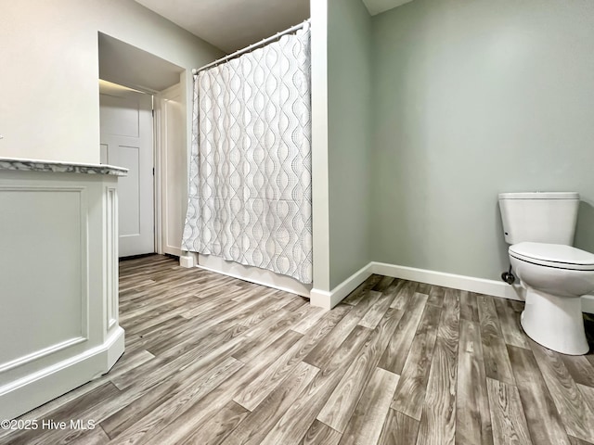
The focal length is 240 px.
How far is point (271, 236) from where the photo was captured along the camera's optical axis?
193cm

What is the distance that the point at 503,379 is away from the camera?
3.25 feet

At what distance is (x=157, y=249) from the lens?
10.5 feet

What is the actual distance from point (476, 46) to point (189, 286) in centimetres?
288

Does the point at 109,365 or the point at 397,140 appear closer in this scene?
the point at 109,365

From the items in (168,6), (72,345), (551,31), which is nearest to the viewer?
(72,345)

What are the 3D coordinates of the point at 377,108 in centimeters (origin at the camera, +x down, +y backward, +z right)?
(-103, -221, 73)

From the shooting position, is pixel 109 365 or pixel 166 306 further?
pixel 166 306

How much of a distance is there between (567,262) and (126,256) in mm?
3771

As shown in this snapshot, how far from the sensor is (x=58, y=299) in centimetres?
91

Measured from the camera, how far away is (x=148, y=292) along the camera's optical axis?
1.90 m

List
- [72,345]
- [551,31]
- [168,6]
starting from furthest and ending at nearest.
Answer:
[168,6] → [551,31] → [72,345]

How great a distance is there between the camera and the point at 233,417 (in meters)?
0.82

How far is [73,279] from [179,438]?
2.29 ft

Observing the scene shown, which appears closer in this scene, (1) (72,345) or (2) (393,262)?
(1) (72,345)

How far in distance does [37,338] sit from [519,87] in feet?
9.52

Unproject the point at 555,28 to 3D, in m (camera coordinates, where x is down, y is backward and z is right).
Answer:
(-1.25, -1.56, 1.66)

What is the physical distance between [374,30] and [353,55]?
1.97 ft

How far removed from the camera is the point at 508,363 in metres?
1.09

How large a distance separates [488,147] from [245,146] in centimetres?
186

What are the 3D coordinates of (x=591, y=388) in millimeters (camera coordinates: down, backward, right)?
(644, -939, 1139)

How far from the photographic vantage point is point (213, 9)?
7.00ft

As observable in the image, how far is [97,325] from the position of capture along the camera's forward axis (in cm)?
101
